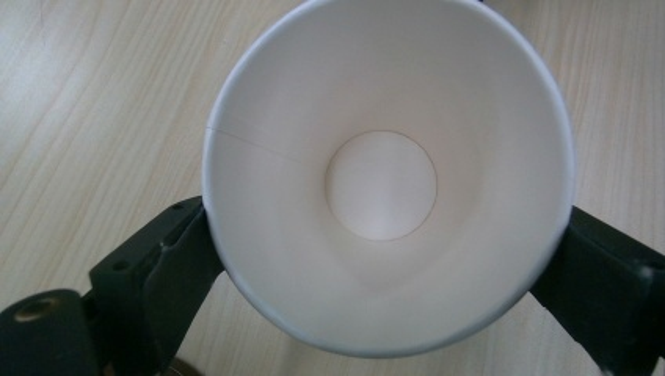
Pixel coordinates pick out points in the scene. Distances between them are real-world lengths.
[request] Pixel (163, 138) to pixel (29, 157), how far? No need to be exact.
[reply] It comes to 8 cm.
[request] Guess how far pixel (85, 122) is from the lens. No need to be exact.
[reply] Roughly 21 cm.
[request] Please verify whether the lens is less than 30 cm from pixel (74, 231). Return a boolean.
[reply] True
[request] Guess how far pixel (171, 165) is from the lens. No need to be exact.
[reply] 20 cm.
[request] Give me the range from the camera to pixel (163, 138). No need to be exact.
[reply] Depth: 21 cm.
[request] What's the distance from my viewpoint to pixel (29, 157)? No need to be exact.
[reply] 20 cm.
